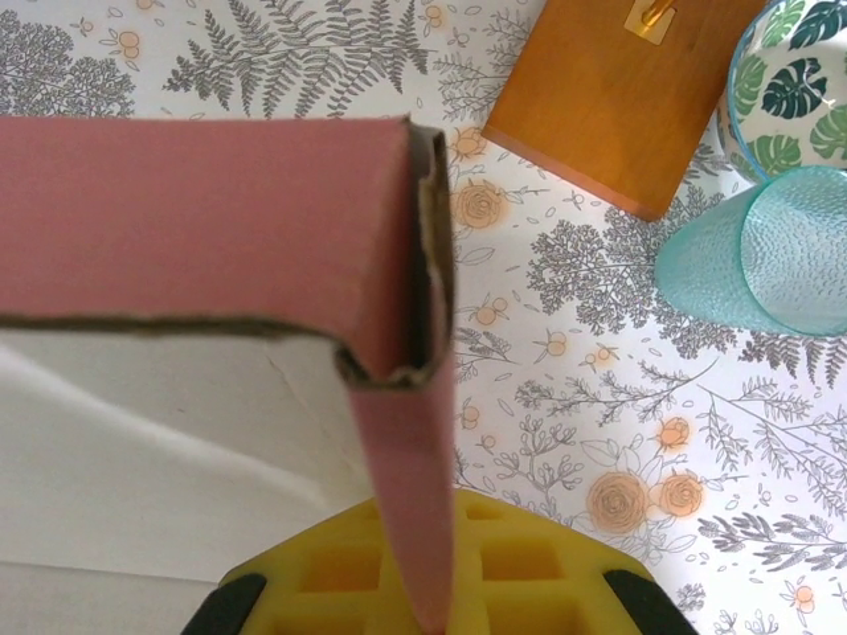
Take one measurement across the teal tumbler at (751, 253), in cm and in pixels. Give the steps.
Physical size ~ 6.5 cm
Opposite edges: (751, 189), (751, 328)
Apparent size = 328 - 189 = 139 px
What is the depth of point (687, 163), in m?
0.307
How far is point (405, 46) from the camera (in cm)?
31.6
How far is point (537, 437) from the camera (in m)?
0.317
